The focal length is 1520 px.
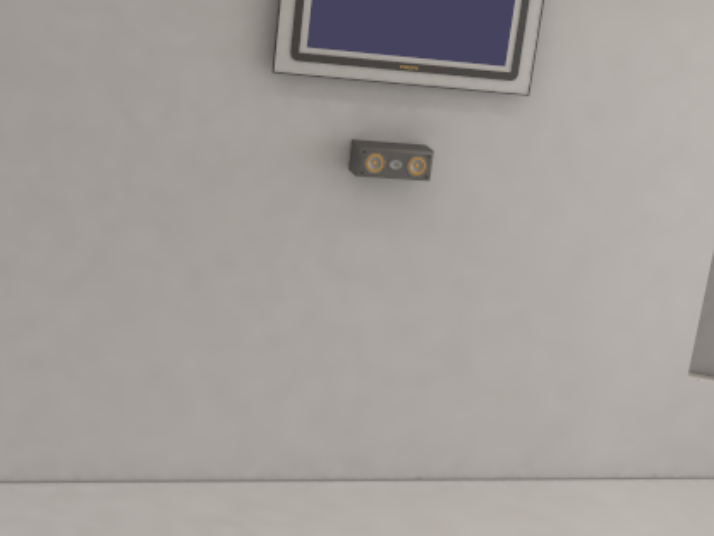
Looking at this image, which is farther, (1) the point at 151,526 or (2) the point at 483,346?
(2) the point at 483,346

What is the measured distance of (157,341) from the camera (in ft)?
19.4

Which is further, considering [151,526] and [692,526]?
[692,526]

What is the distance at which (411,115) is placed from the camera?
5.91 m

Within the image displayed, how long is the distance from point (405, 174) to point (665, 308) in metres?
1.39

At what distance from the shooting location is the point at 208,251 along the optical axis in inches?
231

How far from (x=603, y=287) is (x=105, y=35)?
2.26m

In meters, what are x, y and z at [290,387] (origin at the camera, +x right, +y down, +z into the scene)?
(-0.26, 0.48, 6.12)

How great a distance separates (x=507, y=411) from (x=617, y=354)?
537 mm

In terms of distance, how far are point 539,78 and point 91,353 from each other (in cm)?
203

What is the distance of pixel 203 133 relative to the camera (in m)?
5.73

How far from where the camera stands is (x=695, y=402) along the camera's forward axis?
6.65 metres

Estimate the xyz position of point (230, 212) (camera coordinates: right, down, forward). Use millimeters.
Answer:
(-472, -205, 5840)

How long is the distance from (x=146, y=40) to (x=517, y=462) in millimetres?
2366

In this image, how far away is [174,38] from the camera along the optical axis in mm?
5600

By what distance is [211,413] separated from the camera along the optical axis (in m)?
6.07

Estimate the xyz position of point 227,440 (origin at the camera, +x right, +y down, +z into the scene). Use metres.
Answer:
(-0.52, 0.69, 6.12)

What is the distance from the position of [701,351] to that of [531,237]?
144 centimetres

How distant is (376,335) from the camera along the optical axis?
20.2 feet

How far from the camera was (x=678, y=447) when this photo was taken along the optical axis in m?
6.70
